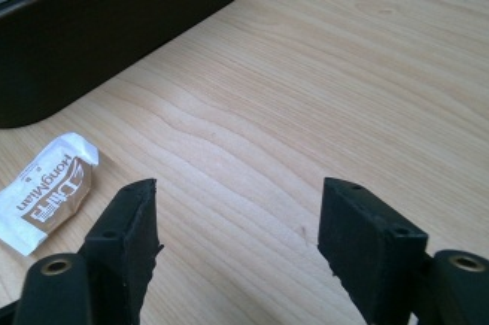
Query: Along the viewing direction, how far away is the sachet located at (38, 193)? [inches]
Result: 6.6 in, roughly.
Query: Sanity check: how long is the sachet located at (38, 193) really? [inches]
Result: It measures roughly 2.6 in.
